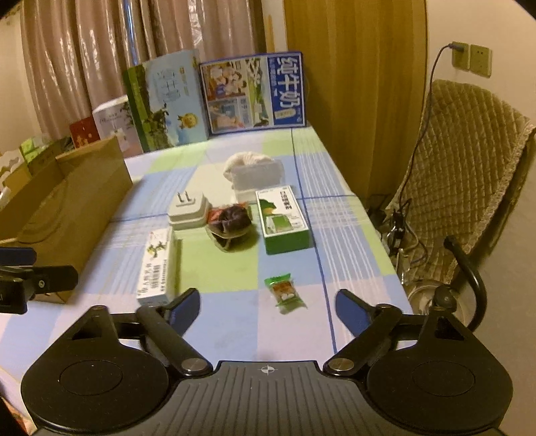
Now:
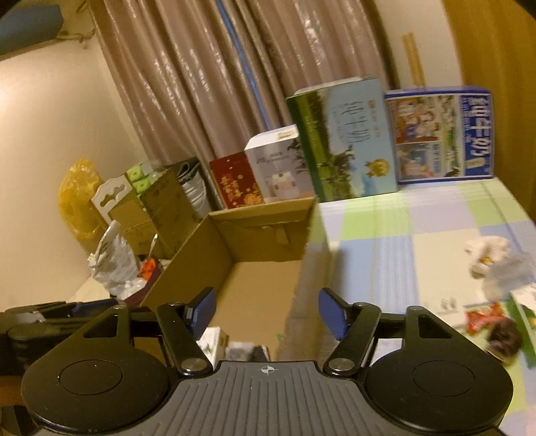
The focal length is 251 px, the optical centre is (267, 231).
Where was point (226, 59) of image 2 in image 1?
[118, 40]
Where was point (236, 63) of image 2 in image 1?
[125, 44]
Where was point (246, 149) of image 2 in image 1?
[93, 113]
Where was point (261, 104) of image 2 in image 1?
hidden
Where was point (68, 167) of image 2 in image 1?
out of view
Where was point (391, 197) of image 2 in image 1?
[200, 144]
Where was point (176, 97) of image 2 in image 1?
[71, 74]
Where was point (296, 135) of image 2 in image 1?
[127, 99]
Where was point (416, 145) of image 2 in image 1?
[225, 100]
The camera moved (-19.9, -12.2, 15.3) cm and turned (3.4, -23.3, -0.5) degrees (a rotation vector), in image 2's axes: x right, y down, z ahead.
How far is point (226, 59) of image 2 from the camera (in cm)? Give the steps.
Match in image 1: (118, 40)
Lens distortion: too large to triangulate
Estimated depth ≈ 120.7 cm
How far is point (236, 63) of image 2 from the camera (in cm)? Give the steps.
Match in image 1: (125, 44)
Lens distortion: too large to triangulate
Estimated depth ≈ 120.0 cm
